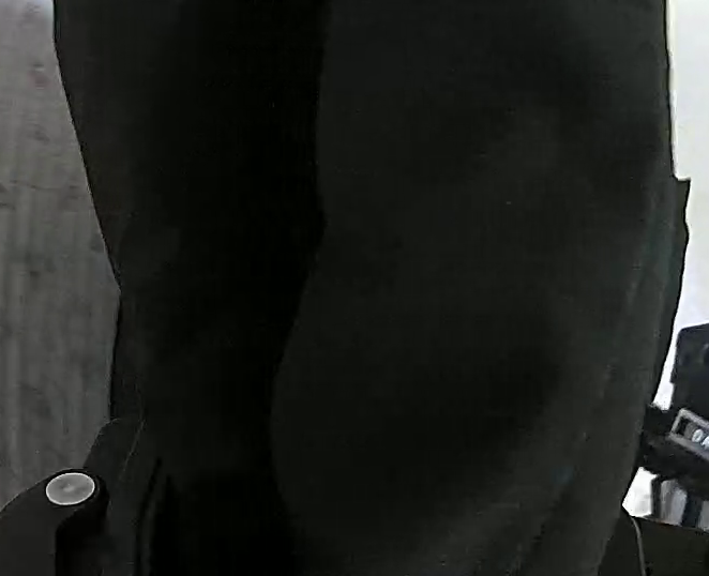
Q1. Tell me if the surface at column 64, row 152 is farther away than the surface at column 692, row 302.
A1. nope

